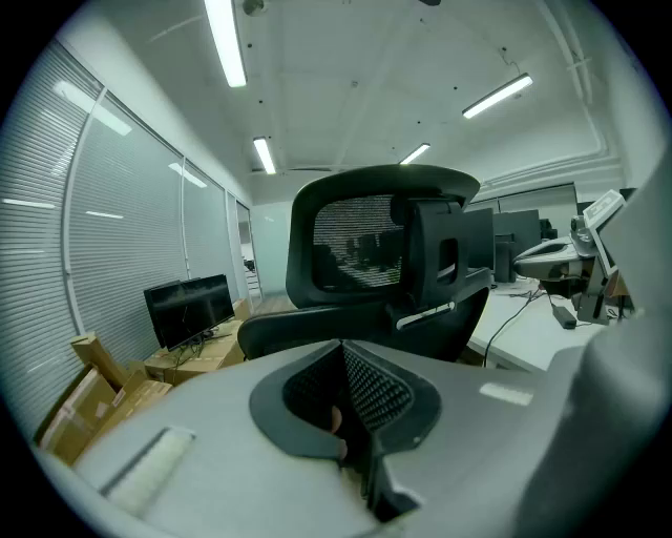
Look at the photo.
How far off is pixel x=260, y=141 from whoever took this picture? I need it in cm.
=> approximately 169.4 centimeters
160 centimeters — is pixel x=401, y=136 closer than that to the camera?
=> no
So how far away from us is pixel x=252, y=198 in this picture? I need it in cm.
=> approximately 333.4 centimeters
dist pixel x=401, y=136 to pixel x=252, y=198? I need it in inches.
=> approximately 141.5 inches
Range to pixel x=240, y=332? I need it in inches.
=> approximately 7.5 inches
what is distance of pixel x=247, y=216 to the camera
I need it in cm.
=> approximately 329.0 centimeters
